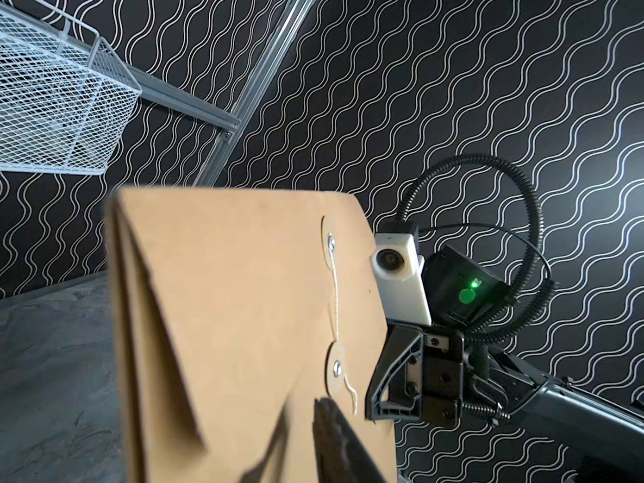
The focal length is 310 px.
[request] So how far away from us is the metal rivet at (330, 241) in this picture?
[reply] 17.7 cm
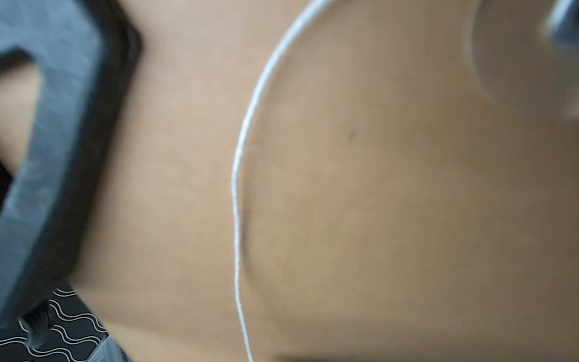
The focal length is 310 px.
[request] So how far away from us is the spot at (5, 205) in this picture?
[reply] 6.4 cm
